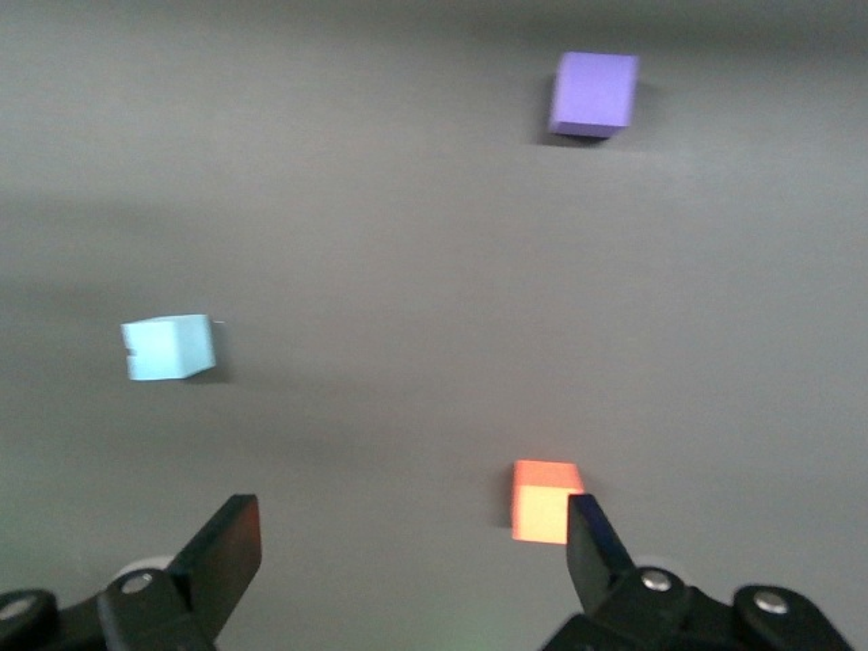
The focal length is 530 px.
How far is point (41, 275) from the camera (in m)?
0.620
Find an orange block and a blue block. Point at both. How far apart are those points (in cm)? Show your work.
Orange block: at (544, 484), depth ≈ 54.7 cm
Blue block: at (170, 346), depth ≈ 55.4 cm
Difference in the image plane ≈ 42.1 cm
Depth difference = 55.4 - 54.7 = 0.7 cm
Distance = √(difference in the image plane² + depth difference²) = √(42.1² + 0.7²) = 42.1 cm
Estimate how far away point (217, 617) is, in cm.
12.4
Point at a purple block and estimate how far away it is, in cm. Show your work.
Pixel: (594, 84)
Edges: (553, 89), (632, 99)
Size in the image = √((632 - 553)² + (99 - 89)²) = 80 px
True size ≈ 7.1 cm
Distance from the camera = focal length · true size / size in the image = 530 · 7.1 / 80 = 47.0 cm
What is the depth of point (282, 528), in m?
0.643
